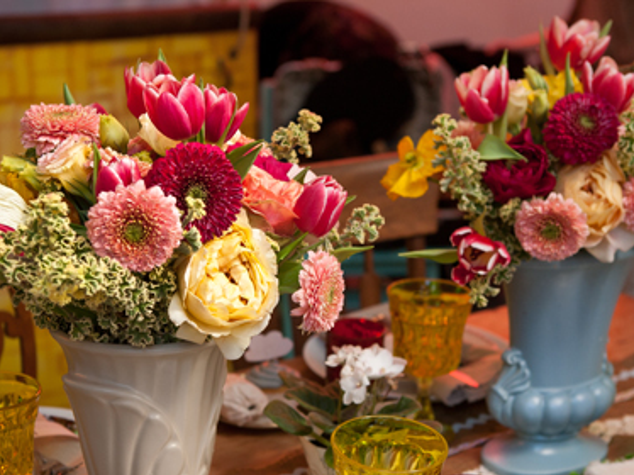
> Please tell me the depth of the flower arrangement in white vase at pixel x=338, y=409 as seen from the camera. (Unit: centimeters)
132.6 cm.
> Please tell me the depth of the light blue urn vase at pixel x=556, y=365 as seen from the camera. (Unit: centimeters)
140.4 cm.
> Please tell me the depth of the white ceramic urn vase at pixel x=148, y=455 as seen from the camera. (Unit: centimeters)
115.9 cm.
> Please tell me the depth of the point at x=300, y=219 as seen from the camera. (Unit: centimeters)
111.7 cm.
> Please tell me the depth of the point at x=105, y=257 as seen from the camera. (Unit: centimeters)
104.8 cm.
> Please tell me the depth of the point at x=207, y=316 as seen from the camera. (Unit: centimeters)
106.0 cm.
